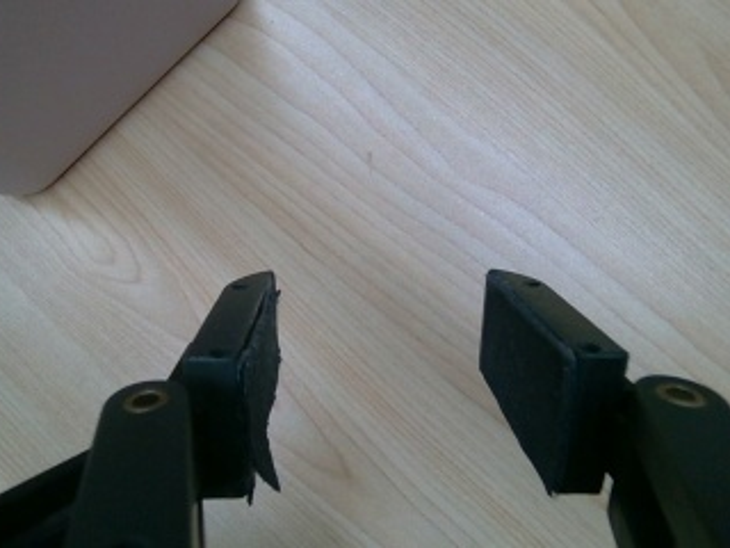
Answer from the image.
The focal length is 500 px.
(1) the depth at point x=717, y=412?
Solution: 67 mm.
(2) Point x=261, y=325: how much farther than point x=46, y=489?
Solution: 27 mm.
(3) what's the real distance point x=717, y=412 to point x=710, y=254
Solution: 174 mm.
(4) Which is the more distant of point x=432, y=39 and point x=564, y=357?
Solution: Point x=432, y=39.
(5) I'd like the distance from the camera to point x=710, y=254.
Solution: 210 mm.
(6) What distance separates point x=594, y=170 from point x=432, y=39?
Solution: 89 mm.
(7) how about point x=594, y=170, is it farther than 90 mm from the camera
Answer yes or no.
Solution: Yes.
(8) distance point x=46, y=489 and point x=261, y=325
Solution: 39 mm.
